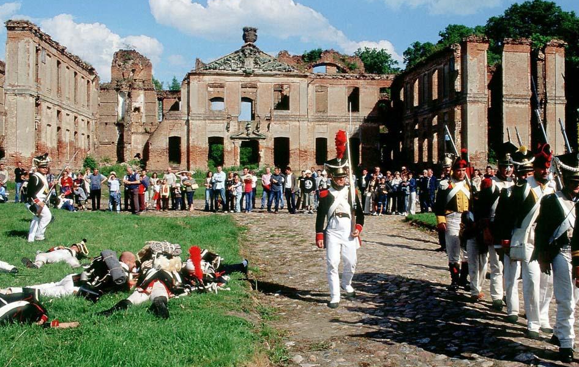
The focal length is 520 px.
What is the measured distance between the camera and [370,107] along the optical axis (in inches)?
1874

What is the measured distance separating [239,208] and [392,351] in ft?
58.3

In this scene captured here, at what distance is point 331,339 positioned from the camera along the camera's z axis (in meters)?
6.53

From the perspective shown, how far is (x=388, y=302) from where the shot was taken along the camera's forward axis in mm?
8116

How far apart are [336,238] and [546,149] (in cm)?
330

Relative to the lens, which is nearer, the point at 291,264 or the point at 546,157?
the point at 546,157

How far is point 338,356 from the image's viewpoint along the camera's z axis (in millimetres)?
5938

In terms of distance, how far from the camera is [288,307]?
27.0 feet

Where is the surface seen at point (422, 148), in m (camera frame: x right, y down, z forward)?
(10.46, -2.78, 40.83)

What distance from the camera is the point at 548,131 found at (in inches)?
1358

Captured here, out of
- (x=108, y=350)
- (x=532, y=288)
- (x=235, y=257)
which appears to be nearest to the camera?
(x=108, y=350)

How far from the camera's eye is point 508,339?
6141 millimetres

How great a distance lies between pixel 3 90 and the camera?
42056 millimetres

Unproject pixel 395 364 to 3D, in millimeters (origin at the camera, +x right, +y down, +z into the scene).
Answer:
(1140, 1949, 5626)

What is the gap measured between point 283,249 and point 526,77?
2817 centimetres

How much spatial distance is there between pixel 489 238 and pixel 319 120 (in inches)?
1574

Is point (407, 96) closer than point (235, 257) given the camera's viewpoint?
No

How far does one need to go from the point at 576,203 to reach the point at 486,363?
1.98 m

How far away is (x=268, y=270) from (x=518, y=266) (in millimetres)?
5257

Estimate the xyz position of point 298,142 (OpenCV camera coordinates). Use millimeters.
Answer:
(809, -3665, 46378)

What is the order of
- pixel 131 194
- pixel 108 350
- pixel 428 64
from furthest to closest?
pixel 428 64
pixel 131 194
pixel 108 350

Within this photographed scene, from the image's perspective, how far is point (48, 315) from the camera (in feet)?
20.4

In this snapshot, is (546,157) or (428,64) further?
(428,64)
